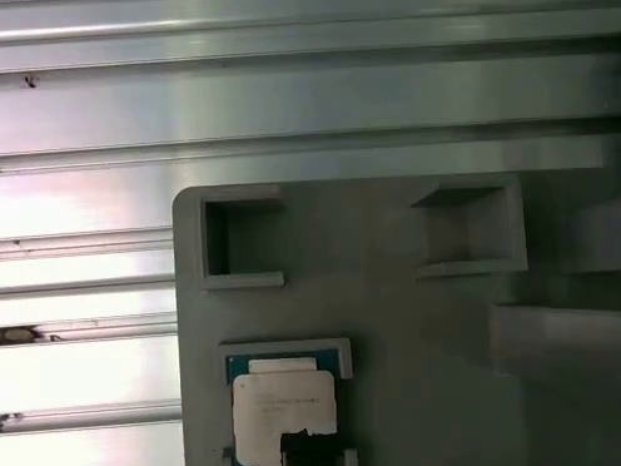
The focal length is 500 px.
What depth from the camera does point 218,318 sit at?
8.61 inches

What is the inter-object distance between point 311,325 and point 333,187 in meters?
0.064

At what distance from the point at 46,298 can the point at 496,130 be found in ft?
0.745

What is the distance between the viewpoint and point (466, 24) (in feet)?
0.823

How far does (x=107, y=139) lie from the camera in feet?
0.753

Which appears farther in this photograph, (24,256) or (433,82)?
(433,82)

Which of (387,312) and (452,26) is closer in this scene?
(387,312)

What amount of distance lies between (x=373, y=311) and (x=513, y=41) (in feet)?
0.489

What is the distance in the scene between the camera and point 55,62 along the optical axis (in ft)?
0.760

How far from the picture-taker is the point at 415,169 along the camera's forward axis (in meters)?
0.240

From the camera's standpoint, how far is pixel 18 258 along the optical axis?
220 mm

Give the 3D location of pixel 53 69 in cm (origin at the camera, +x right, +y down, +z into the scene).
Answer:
(-12.2, -7.8, 23.1)

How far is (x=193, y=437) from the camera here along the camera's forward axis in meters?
0.211

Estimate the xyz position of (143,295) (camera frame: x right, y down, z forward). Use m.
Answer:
(-0.077, 0.029, 0.223)

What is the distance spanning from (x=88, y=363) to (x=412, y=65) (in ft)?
0.681

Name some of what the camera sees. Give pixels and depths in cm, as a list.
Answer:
- cpu [281,405]: 20.3 cm

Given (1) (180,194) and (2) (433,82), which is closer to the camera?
(1) (180,194)

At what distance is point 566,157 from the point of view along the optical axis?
0.247 metres
